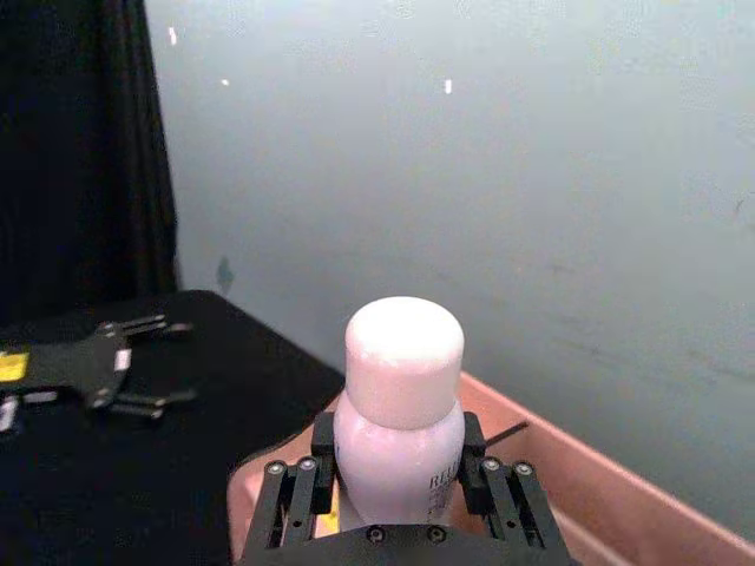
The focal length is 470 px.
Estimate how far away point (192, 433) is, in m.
0.50
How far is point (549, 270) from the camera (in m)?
0.39
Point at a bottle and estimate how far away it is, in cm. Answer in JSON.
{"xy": [399, 418], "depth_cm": 12.5}
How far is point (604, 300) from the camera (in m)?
0.36
